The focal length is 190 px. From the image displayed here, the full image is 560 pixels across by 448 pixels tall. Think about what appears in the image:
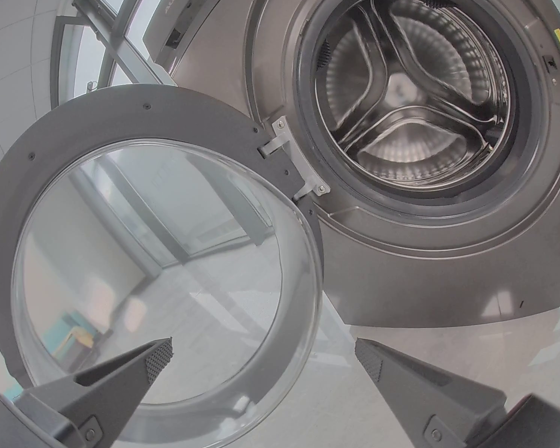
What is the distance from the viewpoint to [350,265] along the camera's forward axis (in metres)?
0.362

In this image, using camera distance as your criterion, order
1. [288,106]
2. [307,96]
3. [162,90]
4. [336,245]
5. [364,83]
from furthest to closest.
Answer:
[364,83] → [336,245] → [288,106] → [307,96] → [162,90]

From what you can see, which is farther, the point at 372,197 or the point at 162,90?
the point at 372,197

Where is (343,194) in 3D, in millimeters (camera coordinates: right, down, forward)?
(97, -46, 295)

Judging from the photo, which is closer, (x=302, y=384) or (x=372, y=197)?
(x=372, y=197)

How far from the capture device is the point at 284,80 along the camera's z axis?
23.0cm

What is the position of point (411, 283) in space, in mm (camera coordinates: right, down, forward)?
(249, 104, 319)

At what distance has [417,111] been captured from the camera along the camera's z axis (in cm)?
38.6

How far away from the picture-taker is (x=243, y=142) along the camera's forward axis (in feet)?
0.764

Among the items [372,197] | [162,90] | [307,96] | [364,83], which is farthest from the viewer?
[364,83]

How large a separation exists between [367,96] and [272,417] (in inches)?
33.09

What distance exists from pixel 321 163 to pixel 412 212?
0.494 ft

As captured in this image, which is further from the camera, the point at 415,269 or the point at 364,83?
the point at 364,83

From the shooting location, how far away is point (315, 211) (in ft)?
0.944

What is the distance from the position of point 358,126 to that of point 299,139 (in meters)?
0.300

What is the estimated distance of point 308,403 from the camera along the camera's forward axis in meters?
0.363

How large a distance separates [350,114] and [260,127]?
1.108 feet

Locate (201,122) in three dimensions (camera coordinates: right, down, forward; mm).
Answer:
(-89, -121, 206)

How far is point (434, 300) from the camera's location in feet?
1.030

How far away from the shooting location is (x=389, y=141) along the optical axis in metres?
0.460

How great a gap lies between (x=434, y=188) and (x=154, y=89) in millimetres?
412

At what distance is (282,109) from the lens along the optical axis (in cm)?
25.8

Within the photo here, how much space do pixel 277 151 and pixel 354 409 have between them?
1.728 ft
